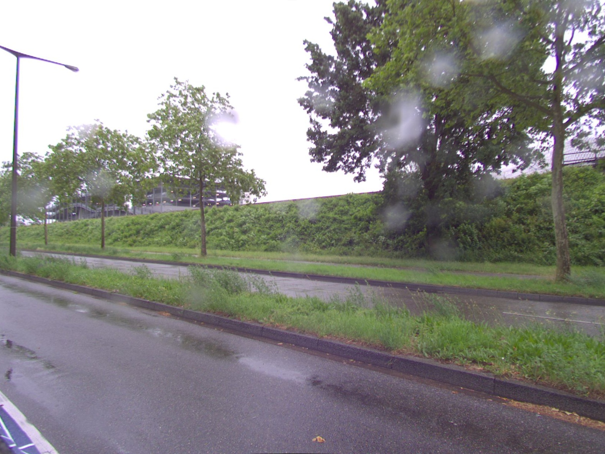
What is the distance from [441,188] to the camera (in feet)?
77.3

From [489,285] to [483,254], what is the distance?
1305 centimetres

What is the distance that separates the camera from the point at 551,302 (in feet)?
32.5

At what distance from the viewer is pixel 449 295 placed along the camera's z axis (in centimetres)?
1147

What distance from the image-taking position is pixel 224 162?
2507cm

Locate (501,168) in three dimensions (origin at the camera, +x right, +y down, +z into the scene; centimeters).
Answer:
(1037, -294, 1990)

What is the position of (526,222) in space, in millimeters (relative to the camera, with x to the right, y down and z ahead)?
(14057, -269, 23987)

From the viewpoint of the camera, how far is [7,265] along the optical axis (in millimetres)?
14574

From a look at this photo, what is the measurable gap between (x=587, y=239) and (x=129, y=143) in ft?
109

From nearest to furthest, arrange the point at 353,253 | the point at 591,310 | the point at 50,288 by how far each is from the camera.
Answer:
the point at 591,310 < the point at 50,288 < the point at 353,253

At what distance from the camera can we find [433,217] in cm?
2424

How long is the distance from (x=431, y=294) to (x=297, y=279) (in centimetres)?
586

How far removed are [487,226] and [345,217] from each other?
12697 millimetres

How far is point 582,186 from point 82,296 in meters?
28.5

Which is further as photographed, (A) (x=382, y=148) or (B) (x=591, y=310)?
(A) (x=382, y=148)

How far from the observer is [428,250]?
25.0 m

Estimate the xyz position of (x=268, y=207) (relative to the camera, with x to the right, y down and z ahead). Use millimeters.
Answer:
(-4018, -2221, 44589)

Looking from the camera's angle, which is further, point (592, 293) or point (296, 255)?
point (296, 255)

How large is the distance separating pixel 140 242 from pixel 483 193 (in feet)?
149

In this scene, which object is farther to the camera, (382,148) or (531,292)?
(382,148)

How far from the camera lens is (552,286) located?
34.5ft

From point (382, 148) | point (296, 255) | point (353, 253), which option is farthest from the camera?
point (296, 255)

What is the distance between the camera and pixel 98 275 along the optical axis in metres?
10.9
